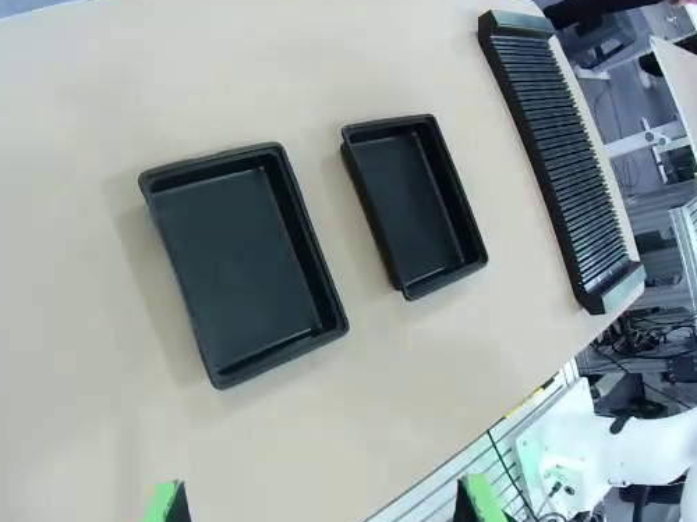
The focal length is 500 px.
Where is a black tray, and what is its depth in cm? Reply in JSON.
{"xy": [230, 217], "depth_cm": 44.1}
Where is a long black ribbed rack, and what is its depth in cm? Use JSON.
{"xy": [602, 272], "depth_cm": 70.5}
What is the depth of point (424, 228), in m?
0.552
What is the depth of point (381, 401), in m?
0.511
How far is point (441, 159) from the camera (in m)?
0.545
